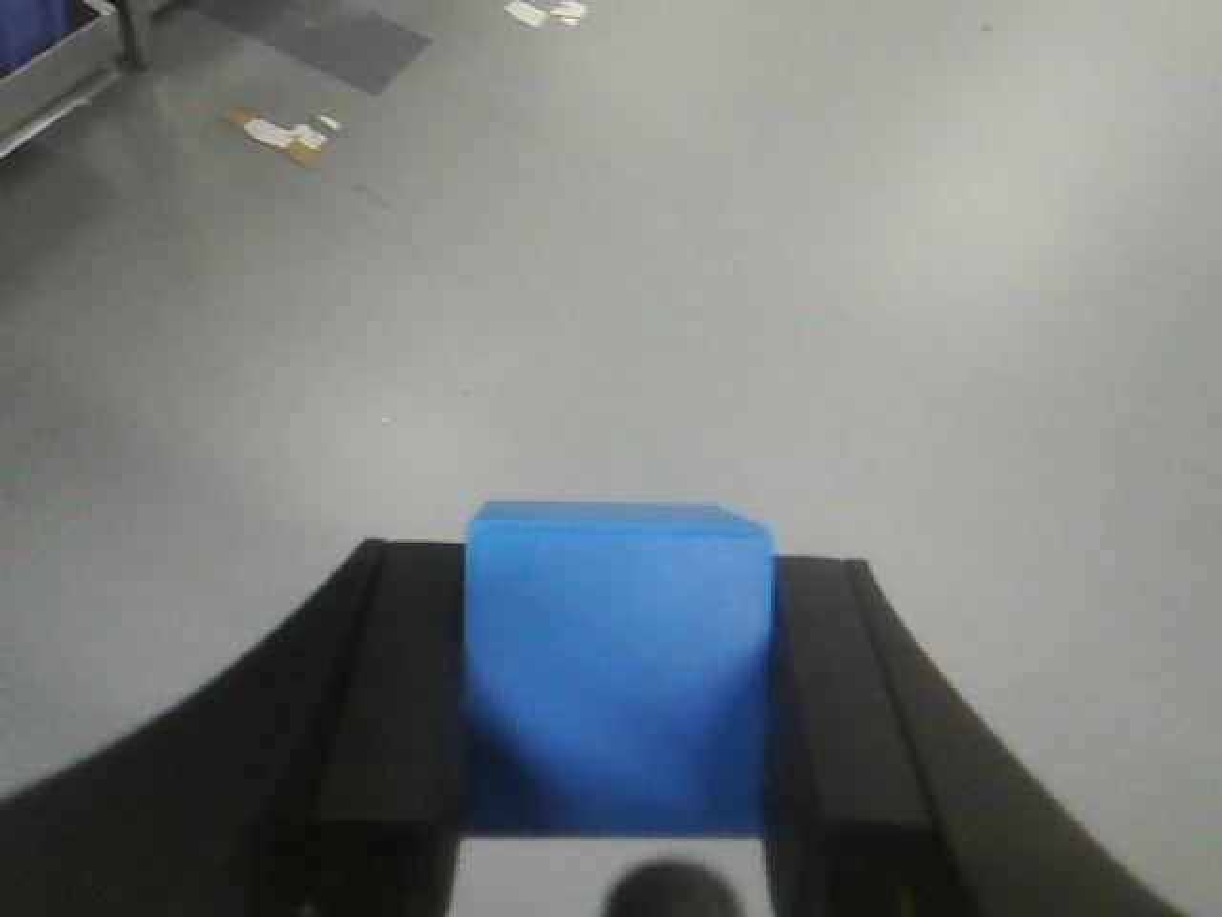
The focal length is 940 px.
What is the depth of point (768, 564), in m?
0.11
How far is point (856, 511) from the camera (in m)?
1.27
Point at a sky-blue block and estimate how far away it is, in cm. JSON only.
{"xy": [621, 616], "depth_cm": 11.7}
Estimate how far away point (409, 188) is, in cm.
152.1
